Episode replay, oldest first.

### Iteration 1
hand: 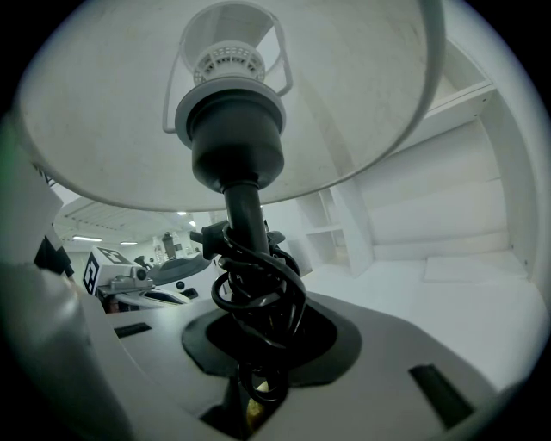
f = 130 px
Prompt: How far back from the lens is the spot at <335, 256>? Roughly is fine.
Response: 836 mm

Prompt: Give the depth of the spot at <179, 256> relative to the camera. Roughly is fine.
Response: 915 mm


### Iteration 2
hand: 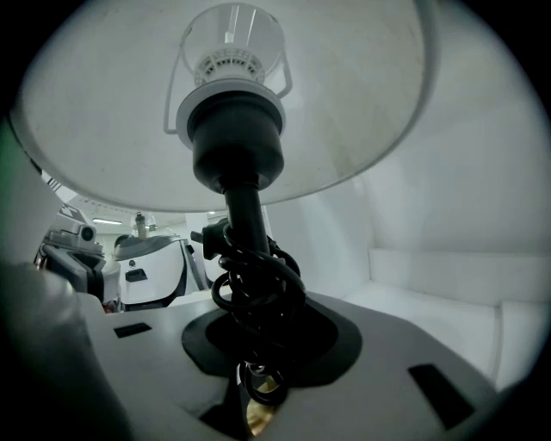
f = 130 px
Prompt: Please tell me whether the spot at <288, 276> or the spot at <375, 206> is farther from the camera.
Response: the spot at <375, 206>

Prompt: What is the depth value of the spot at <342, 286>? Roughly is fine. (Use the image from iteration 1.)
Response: 503 mm

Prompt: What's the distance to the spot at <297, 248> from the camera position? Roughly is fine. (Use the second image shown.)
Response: 214 mm

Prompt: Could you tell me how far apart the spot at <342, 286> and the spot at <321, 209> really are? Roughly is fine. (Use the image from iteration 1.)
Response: 507 mm

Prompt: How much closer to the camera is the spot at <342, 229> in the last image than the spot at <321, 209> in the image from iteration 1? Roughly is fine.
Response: 607 mm

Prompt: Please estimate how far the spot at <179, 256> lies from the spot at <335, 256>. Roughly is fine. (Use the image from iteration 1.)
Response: 1216 mm

